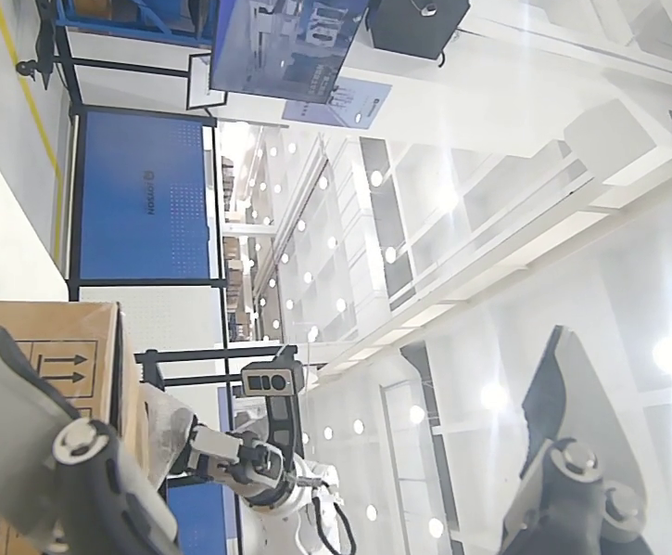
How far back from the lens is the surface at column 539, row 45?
approx. 4.103 meters

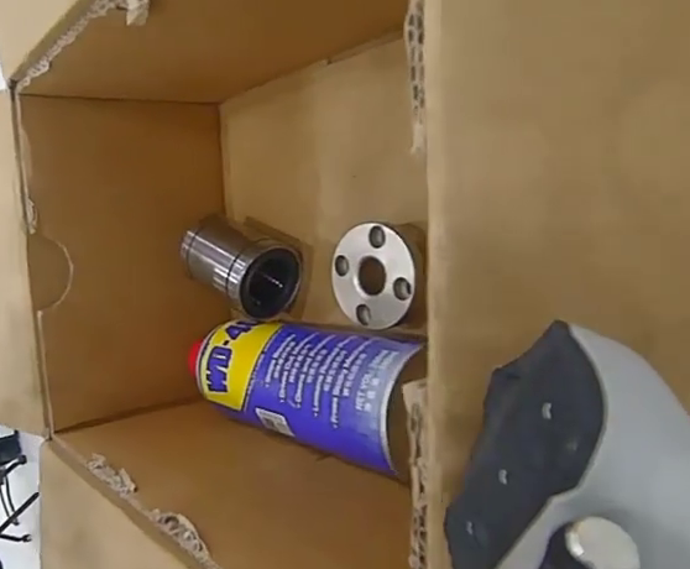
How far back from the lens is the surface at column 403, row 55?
approx. 0.320 meters

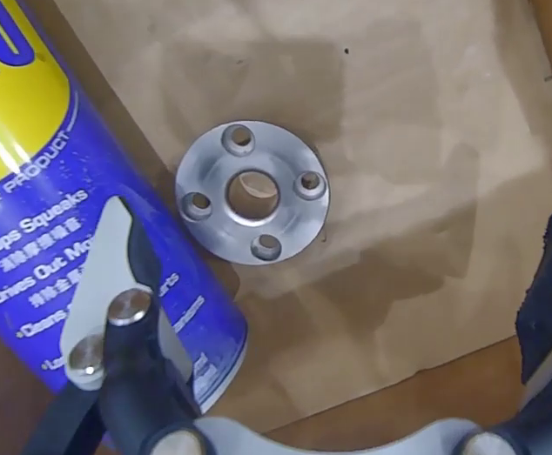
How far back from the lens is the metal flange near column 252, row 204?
approx. 0.159 meters

